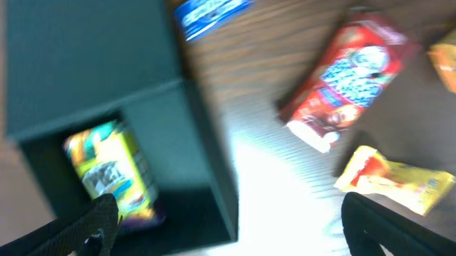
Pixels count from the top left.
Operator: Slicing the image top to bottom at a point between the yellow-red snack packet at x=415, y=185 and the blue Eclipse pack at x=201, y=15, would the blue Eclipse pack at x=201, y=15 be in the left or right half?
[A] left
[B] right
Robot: A
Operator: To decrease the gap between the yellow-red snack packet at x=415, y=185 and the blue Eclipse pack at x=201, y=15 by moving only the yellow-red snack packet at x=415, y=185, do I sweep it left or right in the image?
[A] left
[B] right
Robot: A
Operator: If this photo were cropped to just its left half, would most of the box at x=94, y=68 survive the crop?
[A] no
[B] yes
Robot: B
